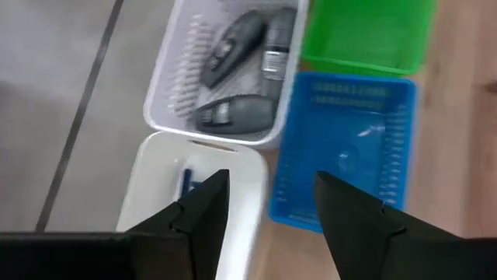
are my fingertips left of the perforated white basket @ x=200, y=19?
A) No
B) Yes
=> A) No
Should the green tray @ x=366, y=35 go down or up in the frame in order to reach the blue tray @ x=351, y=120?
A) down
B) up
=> A) down
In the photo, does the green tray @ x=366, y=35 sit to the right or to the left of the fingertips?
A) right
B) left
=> A) right
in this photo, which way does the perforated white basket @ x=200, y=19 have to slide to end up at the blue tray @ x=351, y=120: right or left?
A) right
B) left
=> A) right
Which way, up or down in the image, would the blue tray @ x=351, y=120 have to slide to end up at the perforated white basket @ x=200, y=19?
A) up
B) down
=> A) up
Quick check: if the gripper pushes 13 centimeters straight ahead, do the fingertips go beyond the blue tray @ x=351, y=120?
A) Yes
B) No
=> B) No
